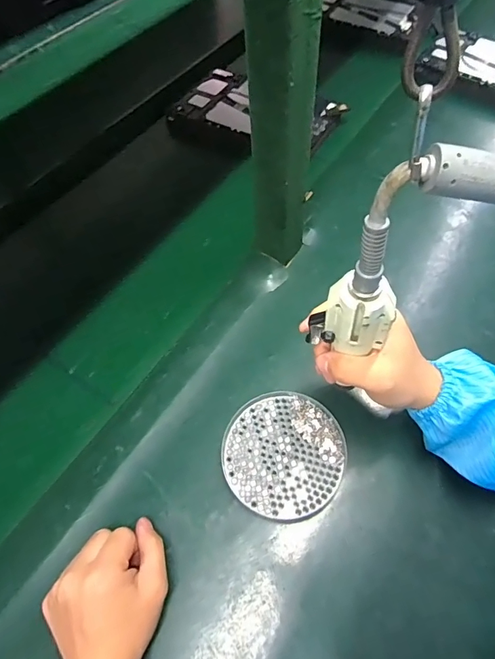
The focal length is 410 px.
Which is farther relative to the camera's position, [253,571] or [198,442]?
[198,442]

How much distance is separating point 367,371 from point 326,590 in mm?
193

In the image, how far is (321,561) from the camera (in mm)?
354

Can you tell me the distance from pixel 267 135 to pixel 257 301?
196mm

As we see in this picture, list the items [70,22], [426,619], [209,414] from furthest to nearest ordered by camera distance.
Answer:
[70,22]
[209,414]
[426,619]

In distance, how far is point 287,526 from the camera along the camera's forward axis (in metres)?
0.364

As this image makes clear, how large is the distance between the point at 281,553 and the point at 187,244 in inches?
14.92

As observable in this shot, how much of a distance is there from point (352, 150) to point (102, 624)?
0.636 meters

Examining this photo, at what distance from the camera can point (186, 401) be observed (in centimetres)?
43.4

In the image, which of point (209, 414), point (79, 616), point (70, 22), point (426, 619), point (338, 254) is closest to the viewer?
point (79, 616)

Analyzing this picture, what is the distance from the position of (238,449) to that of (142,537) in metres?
0.107

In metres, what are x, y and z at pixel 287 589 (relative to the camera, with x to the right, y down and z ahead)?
(0.034, 0.214, 0.346)

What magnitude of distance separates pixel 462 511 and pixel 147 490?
286 millimetres

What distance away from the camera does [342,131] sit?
26.00 inches

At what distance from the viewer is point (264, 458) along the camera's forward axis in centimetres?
39.2

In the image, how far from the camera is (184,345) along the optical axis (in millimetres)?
456

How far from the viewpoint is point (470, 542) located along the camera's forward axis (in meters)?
0.357

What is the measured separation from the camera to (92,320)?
0.502m

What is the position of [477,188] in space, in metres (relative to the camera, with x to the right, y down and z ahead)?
(0.091, -0.056, 0.159)

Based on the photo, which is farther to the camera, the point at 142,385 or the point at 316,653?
the point at 142,385

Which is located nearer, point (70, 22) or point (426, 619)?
point (426, 619)

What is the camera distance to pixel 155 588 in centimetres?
32.7

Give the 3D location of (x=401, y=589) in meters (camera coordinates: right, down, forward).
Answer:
(0.129, 0.217, 0.347)
